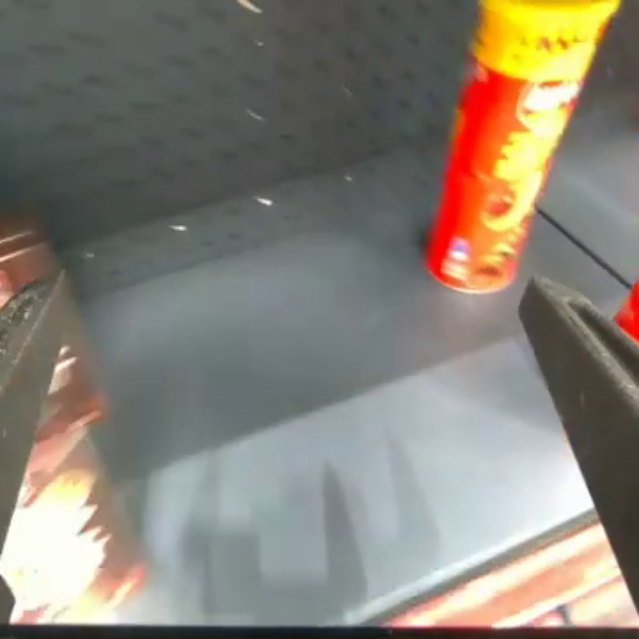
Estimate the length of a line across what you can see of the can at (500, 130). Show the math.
True size ≈ 5.8 cm
Endpoints: (457, 115), (552, 150)
Size in pixels = √((552 - 457)² + (150 - 115)²) = 101 px
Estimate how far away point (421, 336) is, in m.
0.40
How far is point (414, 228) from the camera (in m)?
0.47
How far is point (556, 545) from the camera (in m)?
0.31
